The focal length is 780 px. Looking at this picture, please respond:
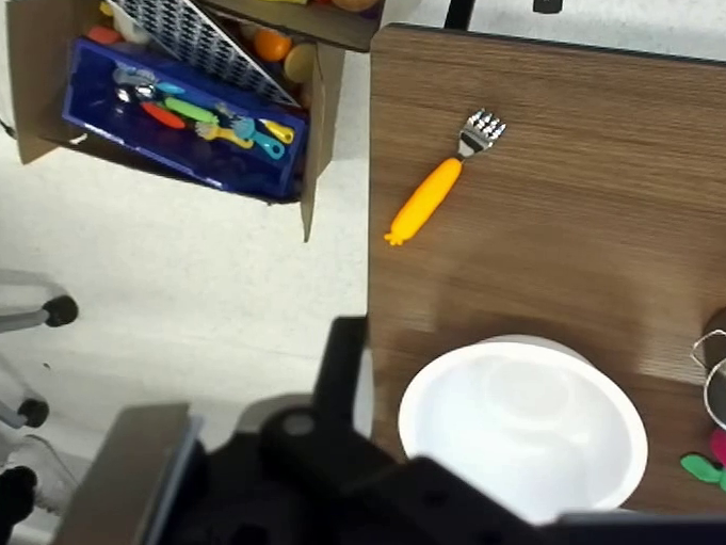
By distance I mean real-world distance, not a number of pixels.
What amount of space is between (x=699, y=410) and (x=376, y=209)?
0.341 meters

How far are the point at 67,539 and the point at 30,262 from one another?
2.068 m

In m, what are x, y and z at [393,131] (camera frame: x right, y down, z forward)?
(0.026, -0.115, 0.638)

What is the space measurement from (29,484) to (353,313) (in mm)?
935

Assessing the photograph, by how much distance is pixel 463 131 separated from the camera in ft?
2.002

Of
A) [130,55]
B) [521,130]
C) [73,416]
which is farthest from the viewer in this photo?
[73,416]

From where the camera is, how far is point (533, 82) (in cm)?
57.7

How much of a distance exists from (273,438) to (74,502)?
0.026 metres

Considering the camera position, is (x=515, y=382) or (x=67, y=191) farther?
(x=67, y=191)

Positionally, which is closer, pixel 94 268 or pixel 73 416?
pixel 94 268

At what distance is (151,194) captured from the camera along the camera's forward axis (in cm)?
176.9

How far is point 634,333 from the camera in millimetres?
657

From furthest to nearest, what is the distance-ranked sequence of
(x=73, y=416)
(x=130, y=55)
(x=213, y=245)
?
(x=73, y=416) → (x=213, y=245) → (x=130, y=55)

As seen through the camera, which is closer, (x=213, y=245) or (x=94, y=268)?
(x=213, y=245)

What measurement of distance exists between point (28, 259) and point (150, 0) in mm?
1060

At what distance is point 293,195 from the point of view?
137.0 centimetres

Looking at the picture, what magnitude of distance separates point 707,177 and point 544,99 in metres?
0.137

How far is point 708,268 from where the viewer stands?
0.603 m

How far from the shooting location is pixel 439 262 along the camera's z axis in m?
0.687

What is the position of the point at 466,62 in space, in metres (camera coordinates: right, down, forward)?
(0.079, -0.160, 0.586)

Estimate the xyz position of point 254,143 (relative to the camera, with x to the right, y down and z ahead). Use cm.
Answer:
(-17.9, -21.7, 133.3)

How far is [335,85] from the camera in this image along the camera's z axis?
1405 millimetres

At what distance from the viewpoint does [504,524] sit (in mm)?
87
